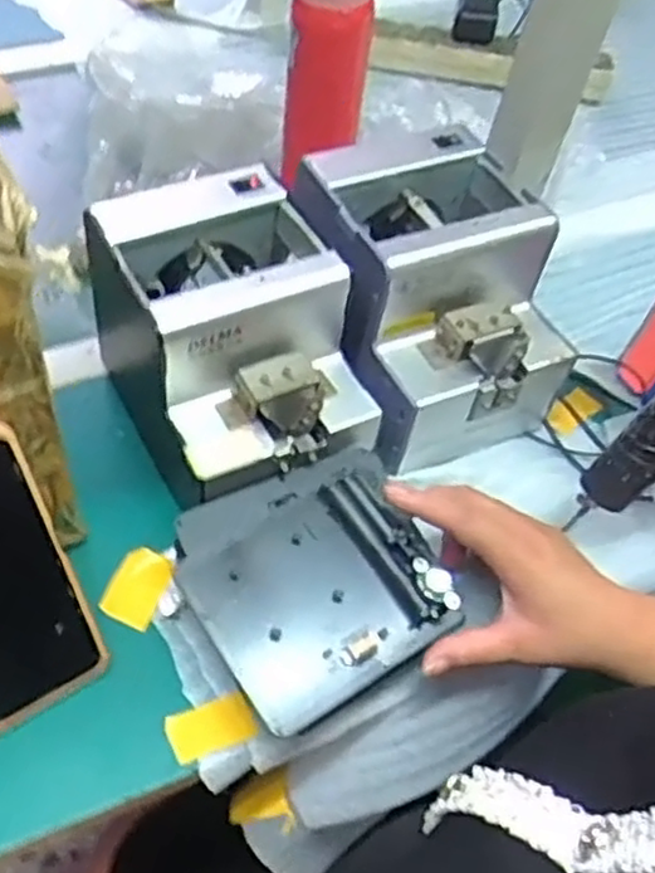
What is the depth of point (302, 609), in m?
0.46
